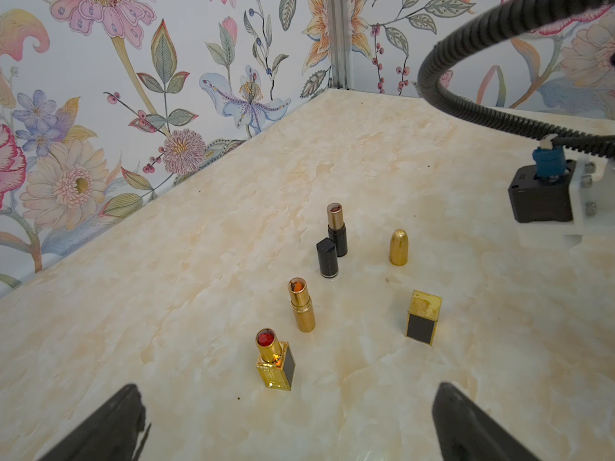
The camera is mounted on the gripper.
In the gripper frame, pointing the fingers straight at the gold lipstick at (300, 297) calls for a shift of 10 millimeters to the right and 80 millimeters down.
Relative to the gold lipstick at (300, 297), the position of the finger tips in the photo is lower.
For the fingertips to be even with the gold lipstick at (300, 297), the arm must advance 150 millimeters.
